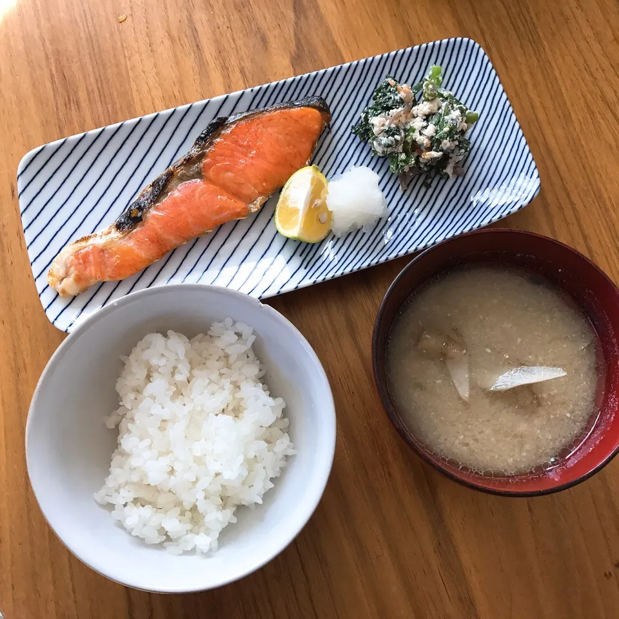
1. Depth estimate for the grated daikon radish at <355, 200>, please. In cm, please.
Maybe 35.6cm.
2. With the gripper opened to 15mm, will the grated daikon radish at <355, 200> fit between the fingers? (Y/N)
N
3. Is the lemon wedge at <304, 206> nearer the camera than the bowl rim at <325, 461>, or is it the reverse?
That would be the bowl rim.
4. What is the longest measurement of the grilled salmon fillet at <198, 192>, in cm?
It measures roughly 14.8cm.
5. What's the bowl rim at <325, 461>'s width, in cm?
Probably around 11.7cm.
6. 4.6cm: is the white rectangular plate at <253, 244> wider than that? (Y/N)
Y
